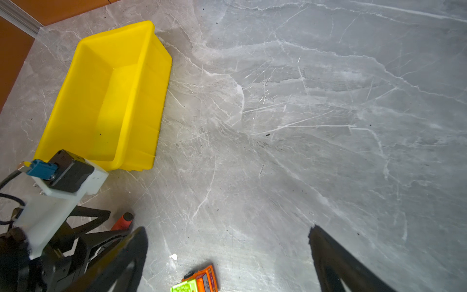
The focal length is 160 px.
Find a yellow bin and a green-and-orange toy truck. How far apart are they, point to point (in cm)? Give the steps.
Yellow bin: pixel (104, 123), depth ≈ 34.6 cm
Green-and-orange toy truck: pixel (198, 281), depth ≈ 19.1 cm
Offset across the image ≈ 29.4 cm
Depth offset = 34.6 - 19.1 = 15.5 cm
Straight-line distance = √(offset across the image² + depth offset²) = √(29.4² + 15.5²) = 33.2 cm
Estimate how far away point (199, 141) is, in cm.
27.6
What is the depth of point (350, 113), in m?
0.224
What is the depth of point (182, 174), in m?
0.268
